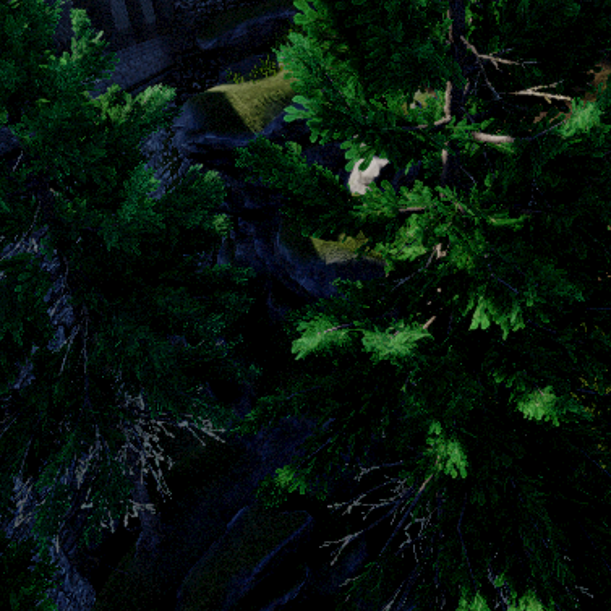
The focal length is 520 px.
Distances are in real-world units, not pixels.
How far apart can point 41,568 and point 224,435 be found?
821 centimetres

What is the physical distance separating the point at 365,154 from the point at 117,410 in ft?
21.6

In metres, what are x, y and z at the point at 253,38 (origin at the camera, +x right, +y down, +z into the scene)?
(-2.07, -10.79, 19.52)

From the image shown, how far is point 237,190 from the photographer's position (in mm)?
16822

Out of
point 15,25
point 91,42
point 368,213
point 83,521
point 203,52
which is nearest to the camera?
point 368,213

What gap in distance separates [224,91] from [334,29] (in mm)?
12955

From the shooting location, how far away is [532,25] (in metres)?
4.03

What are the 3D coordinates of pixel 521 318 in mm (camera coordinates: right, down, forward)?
(1351, 60, 3214)

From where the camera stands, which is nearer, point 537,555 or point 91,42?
point 537,555

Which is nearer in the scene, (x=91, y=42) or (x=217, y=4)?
(x=91, y=42)

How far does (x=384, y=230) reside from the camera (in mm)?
5526

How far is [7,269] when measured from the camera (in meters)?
7.83

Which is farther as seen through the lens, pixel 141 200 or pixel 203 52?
pixel 203 52

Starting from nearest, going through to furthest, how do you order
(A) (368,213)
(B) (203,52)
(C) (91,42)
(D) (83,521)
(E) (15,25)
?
(A) (368,213) → (E) (15,25) → (C) (91,42) → (D) (83,521) → (B) (203,52)

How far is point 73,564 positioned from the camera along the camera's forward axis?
14413mm

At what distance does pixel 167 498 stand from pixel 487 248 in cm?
1097

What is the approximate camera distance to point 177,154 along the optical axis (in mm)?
24095

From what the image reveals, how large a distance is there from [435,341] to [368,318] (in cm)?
65

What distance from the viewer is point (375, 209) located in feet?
17.0

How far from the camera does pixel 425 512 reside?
21.5ft

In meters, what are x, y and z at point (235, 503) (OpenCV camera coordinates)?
(-1.48, 4.21, 12.41)

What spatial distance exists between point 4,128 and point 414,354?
10.9m

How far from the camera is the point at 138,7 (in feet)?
57.9
